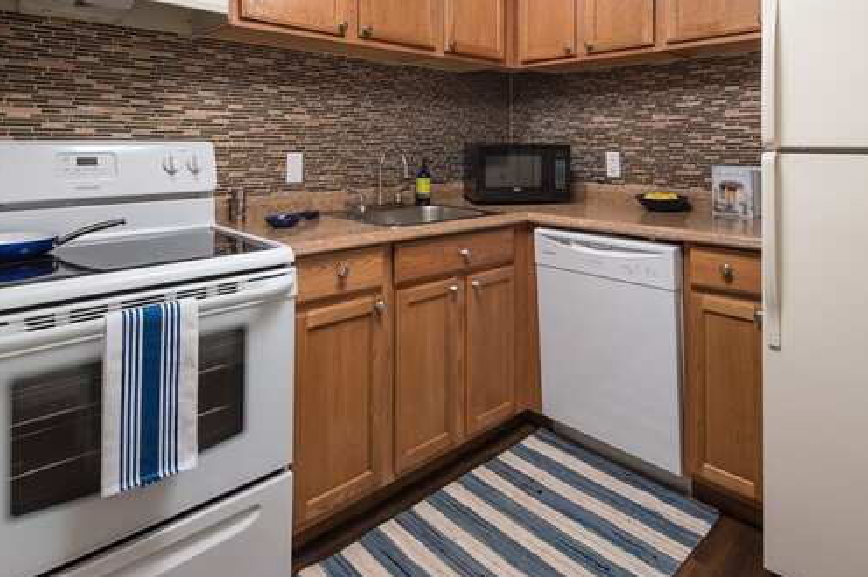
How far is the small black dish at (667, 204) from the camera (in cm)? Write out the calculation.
Edges: (638, 202), (691, 204)
Real size ≈ 21.2 cm
Size in the image = √((691 - 638)² + (204 - 202)²) = 53 px
Focal length ≈ 600 px
Distance from the camera = focal length × real size / size in the image = 600 × 21.2 / 53 = 240.0 cm
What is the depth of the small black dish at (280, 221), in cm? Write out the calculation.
Edges: (265, 220), (299, 220)
Real size ≈ 11.1 cm
Size in the image = 299 - 265 = 34 px
Distance from the camera = focal length × real size / size in the image = 600 × 11.1 / 34 = 195.9 cm
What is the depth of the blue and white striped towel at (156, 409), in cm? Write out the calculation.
Edges: (152, 303), (148, 485)
Real size ≈ 36.7 cm
Size in the image = √((152 - 148)² + (485 - 303)²) = 182 px
Distance from the camera = focal length × real size / size in the image = 600 × 36.7 / 182 = 121.0 cm
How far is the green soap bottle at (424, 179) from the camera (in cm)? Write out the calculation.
Edges: (424, 158), (423, 205)
Real size ≈ 20.9 cm
Size in the image = √((424 - 423)² + (205 - 158)²) = 47 px
Distance from the camera = focal length × real size / size in the image = 600 × 20.9 / 47 = 266.8 cm
